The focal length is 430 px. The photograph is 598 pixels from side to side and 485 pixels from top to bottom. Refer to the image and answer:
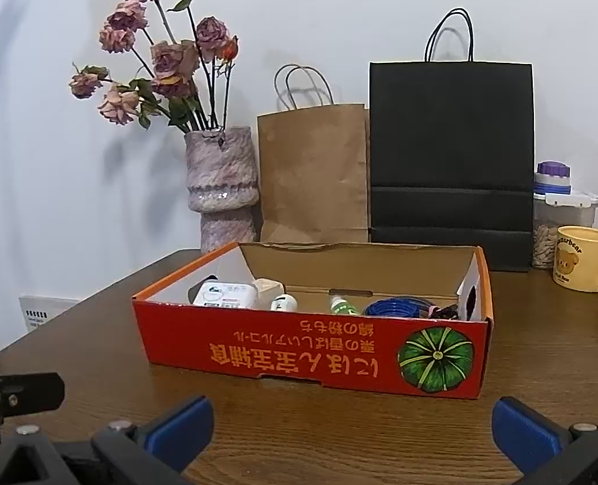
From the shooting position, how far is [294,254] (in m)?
0.58

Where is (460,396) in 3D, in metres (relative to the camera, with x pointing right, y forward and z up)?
(0.127, 0.307, -0.121)

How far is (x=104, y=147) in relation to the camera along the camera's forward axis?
97.0 cm

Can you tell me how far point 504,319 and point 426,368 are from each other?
192 mm

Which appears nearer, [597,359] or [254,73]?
[597,359]

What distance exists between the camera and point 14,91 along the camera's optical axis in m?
1.05

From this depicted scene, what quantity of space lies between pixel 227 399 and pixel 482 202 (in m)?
0.47

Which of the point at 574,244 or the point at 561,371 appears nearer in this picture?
the point at 561,371

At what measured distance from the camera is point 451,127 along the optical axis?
0.60 meters

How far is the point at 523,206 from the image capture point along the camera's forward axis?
1.908 feet

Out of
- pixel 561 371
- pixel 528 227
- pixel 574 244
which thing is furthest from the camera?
pixel 528 227

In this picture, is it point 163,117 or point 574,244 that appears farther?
point 163,117

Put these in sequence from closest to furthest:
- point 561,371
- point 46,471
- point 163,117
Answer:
point 46,471 < point 561,371 < point 163,117

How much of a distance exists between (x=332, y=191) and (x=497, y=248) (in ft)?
0.95

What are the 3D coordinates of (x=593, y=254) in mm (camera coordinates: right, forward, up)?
(397, 485, -5)

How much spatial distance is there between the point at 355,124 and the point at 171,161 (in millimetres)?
427

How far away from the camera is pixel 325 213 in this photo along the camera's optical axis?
0.74 metres

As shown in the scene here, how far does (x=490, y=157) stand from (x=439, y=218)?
0.12m

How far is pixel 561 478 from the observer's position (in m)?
0.06

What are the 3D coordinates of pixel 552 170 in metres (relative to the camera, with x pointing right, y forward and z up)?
(0.380, 0.568, 0.121)

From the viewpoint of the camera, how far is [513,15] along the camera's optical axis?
2.012ft

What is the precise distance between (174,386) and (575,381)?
0.37 meters

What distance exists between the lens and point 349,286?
56.2cm
